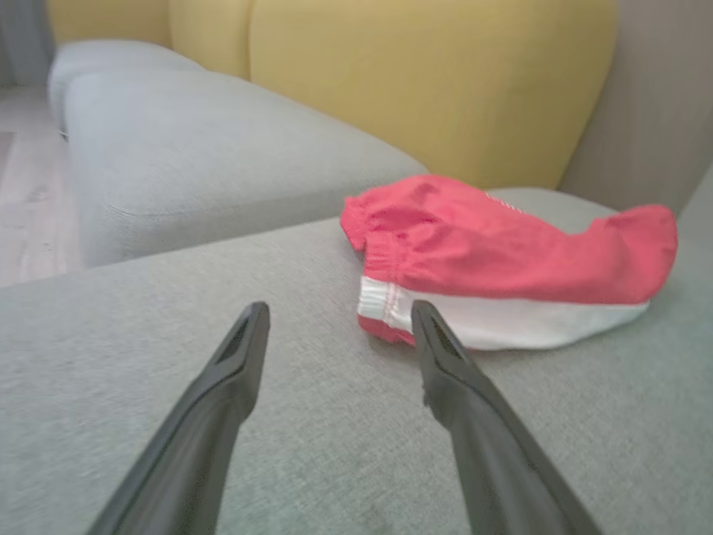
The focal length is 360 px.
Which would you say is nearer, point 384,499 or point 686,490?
point 384,499

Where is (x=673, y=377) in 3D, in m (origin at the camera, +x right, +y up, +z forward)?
(0.194, -0.067, 0.222)

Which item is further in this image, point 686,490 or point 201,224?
point 201,224

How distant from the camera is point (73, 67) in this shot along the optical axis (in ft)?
3.851

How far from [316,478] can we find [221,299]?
0.419 ft

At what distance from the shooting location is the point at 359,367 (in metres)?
0.190

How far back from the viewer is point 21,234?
0.885 m

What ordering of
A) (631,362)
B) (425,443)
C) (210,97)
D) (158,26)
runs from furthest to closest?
(158,26)
(210,97)
(631,362)
(425,443)

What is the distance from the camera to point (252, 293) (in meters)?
0.235

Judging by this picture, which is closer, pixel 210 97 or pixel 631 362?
pixel 631 362

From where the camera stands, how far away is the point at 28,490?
0.382 feet

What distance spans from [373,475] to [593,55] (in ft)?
2.604

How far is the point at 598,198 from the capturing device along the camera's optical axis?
798 millimetres

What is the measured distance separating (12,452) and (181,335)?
85mm

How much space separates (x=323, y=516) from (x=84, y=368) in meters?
0.134

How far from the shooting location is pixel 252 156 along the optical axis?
0.528 meters

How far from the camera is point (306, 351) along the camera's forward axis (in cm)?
19.4

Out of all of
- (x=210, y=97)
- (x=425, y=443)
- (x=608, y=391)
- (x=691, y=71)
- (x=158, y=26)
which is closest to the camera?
(x=425, y=443)

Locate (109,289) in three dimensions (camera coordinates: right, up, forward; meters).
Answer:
(-0.160, -0.014, 0.224)

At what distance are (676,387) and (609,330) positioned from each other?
49 mm

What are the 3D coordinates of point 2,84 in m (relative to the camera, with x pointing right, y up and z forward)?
(-2.398, 1.252, 2.279)

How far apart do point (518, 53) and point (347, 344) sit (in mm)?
596

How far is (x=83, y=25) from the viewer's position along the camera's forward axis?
186.2 centimetres
